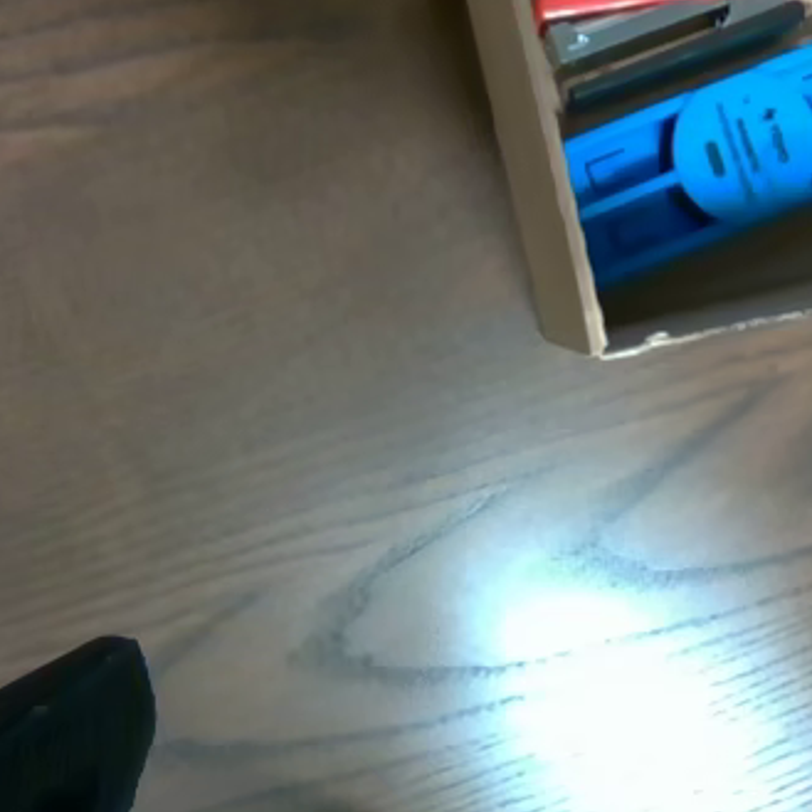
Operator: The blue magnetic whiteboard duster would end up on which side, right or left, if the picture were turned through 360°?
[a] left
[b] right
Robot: [b]
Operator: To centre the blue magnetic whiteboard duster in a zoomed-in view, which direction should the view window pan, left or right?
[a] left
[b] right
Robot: [b]
